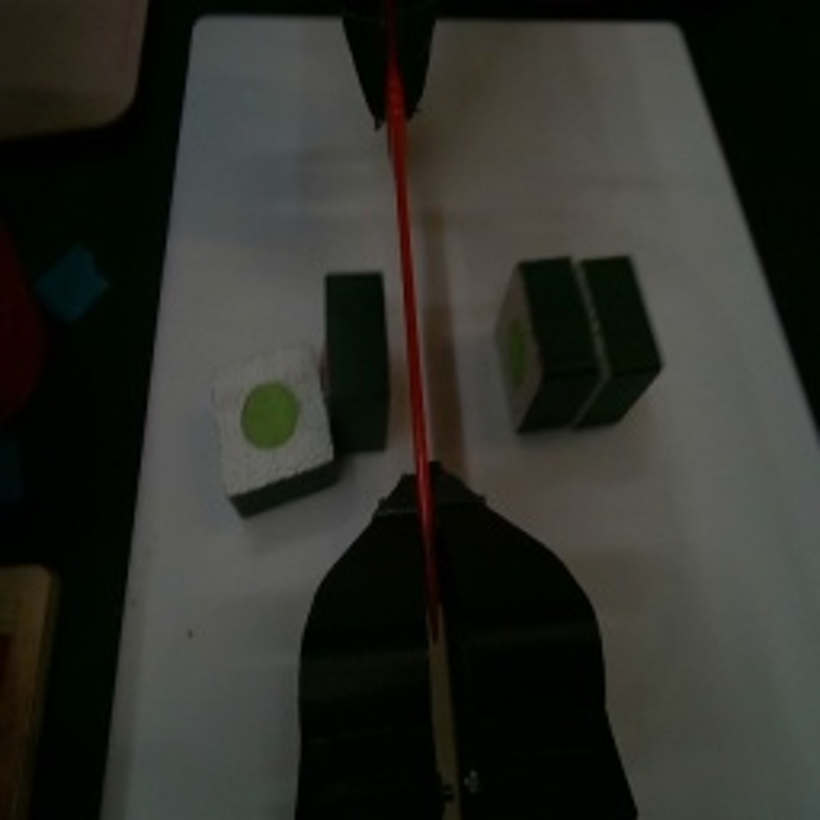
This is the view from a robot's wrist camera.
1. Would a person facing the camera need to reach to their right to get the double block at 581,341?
no
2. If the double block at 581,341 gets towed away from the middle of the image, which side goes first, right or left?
right
